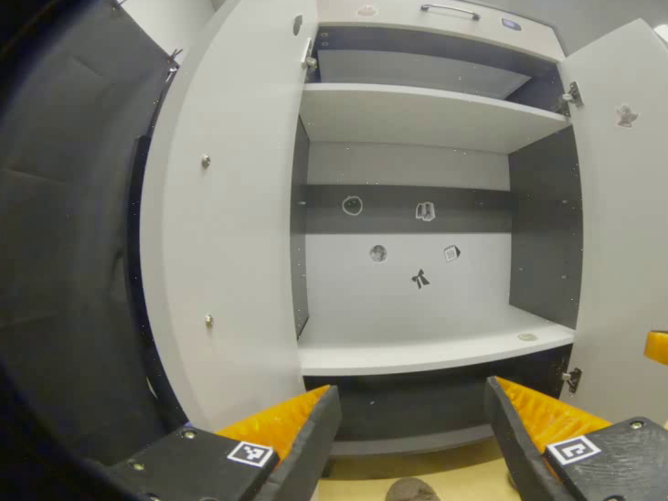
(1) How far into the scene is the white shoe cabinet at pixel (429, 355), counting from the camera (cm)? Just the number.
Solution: 38.9
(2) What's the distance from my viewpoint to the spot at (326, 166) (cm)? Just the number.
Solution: 65.4
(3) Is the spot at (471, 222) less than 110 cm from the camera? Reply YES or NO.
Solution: YES
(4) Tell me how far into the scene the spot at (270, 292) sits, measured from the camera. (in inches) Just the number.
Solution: 11.5
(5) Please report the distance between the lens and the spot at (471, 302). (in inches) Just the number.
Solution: 24.6
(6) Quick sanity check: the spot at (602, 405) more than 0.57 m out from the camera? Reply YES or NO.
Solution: NO
